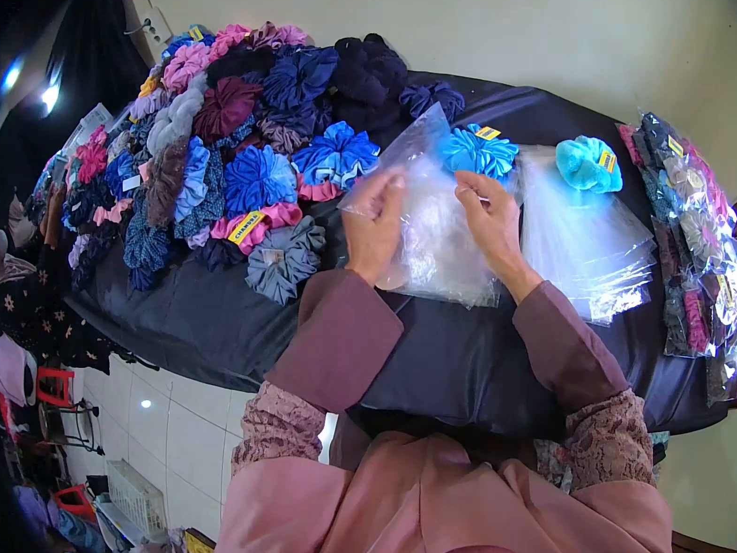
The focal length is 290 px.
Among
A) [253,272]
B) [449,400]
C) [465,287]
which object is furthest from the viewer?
[253,272]

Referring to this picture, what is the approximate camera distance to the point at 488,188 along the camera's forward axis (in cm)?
32.2

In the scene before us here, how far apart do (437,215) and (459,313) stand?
140 millimetres

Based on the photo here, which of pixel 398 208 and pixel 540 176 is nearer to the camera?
pixel 398 208

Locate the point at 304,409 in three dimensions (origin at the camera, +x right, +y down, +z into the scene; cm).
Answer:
(-7.8, 15.3, 30.3)

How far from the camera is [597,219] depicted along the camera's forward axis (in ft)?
1.15

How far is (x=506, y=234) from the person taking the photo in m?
0.30

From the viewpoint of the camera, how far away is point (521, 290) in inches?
11.77

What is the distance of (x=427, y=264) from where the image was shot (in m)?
0.38

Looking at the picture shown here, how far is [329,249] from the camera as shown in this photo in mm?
422

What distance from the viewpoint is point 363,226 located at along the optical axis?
326 millimetres

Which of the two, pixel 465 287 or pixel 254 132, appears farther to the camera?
pixel 254 132

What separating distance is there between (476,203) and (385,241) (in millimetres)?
117

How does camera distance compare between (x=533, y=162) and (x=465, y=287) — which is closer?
(x=465, y=287)

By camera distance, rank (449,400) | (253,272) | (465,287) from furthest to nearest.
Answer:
(253,272) → (465,287) → (449,400)

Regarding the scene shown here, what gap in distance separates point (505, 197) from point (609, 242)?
0.21 metres

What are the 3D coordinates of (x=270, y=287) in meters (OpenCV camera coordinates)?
(-0.138, 0.014, 0.388)

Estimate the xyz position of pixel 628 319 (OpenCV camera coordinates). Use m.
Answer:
(0.399, 0.065, 0.307)

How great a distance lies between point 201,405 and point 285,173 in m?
1.20

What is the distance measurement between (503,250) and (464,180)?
115 millimetres

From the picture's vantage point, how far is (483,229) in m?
0.31

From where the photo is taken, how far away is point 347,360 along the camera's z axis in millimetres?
322

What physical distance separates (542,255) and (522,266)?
0.09 m
